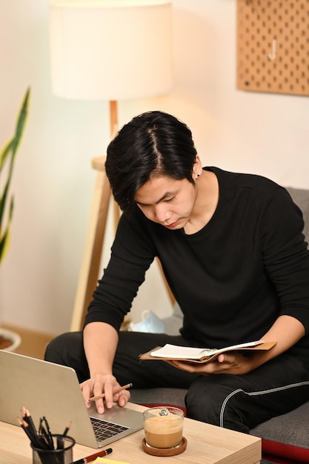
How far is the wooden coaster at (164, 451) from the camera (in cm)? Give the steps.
Edges: (142, 447), (186, 446)
Actual span ≈ 10.0 cm
Span in pixels = √((186 - 142)² + (447 - 446)²) = 44 px
Focal length ≈ 1310 px
Distance from the camera = focal length · actual span / span in pixels = 1310 · 10.0 / 44 = 297.7 cm
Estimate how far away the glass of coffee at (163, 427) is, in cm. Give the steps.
Edges: (163, 407), (163, 448)
Actual span ≈ 9.4 cm
Span in pixels = 448 - 407 = 41 px
Distance from the camera = focal length · actual span / span in pixels = 1310 · 9.4 / 41 = 300.3 cm
